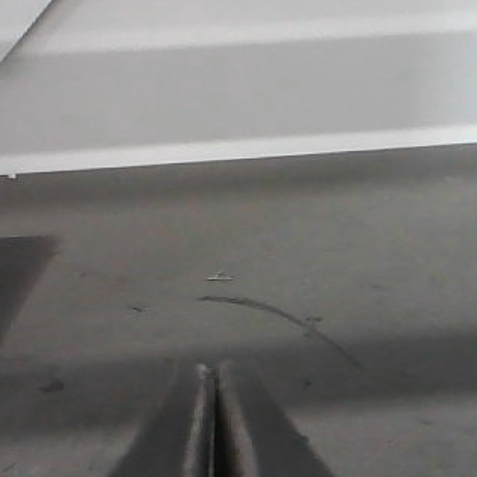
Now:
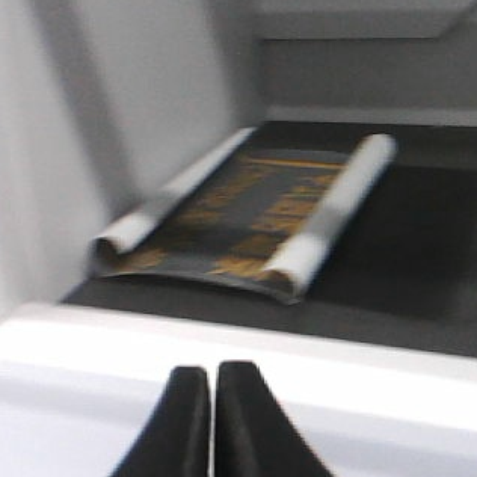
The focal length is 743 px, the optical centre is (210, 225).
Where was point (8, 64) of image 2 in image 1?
out of view
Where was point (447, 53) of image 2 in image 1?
[9, 91]
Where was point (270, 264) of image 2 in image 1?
out of view
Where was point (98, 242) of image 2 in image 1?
out of view
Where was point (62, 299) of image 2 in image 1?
out of view
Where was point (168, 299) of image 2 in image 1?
out of view
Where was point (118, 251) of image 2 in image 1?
out of view
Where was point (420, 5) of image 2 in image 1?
out of view
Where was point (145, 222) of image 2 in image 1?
out of view
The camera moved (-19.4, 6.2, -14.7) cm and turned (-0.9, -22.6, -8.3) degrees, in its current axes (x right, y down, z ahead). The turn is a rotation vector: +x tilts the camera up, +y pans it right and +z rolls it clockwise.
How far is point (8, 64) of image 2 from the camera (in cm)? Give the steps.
Match in image 1: out of view, so can't triangulate
Depth by eye ~ 51.4 cm
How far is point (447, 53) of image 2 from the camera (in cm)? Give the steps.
Match in image 1: (9, 91)
Lens distortion: small
Without the rotation = (9, 91) rotated by (0.9, 22.6, 8.3) degrees = (328, 76)
Parallax in x = 328 - 447 = -119 px
Pixels from centre = 328 - 210 = 118 px
Depth = (focal length * move right - pixels from centre * move ahead) / parallax = (743 * (-19.4) - 118 * (-14.7)) / (-119) = (-14414.2 - (-1734.6)) / (-119) = -12679.6 / (-119) = 106.6 cm
